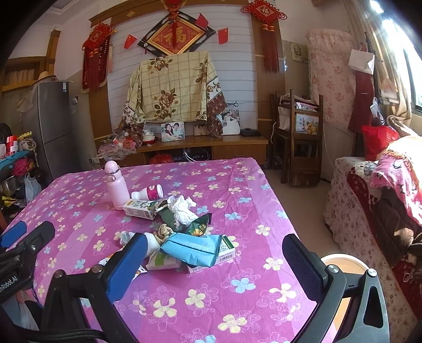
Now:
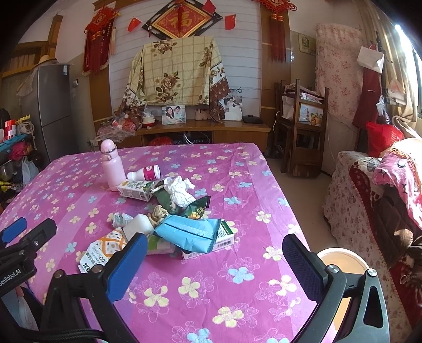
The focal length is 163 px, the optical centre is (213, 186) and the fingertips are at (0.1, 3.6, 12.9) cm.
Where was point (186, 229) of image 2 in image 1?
[190, 246]
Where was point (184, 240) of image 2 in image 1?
[189, 256]
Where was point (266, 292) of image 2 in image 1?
[267, 299]
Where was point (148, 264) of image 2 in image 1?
[156, 279]
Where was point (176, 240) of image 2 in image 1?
[181, 255]
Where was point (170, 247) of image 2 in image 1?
[176, 263]
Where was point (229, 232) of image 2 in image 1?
[231, 246]
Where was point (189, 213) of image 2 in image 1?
[192, 230]
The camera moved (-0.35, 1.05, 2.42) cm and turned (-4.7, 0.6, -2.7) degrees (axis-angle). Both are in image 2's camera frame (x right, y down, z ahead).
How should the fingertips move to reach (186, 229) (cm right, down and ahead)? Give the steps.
Same point in image 1: (190, 246)
Lens distortion: small
Without the rotation = (190, 246) rotated by (4.7, -0.6, 2.7) degrees = (186, 230)
Parallax in y = 230 - 229 = 1 px, too small to triangulate
Estimated depth: about 26.8 cm
Right of the camera: about -4.7 cm
Down from the camera: about 7.5 cm
From the fingertips = (right, down, depth) - fingertips = (-4.7, 7.5, 26.8) - (0.1, 3.6, 12.9) = (-4.8, 3.9, 13.9) cm
If I closed now, would that point be between the fingertips? no
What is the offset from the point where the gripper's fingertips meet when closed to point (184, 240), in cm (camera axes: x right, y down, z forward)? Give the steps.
Same point in image 1: (189, 256)
Lens distortion: small
Without the rotation = (189, 256) rotated by (4.7, -0.6, 2.7) degrees = (185, 240)
Parallax in x = 185 - 184 = 1 px, too small to triangulate
Estimated depth: about 24.8 cm
Right of the camera: about -4.7 cm
Down from the camera: about 8.7 cm
From the fingertips = (right, down, depth) - fingertips = (-4.7, 8.7, 24.8) - (0.1, 3.6, 12.9) = (-4.8, 5.1, 11.9) cm
If I closed now, would that point be between the fingertips? no
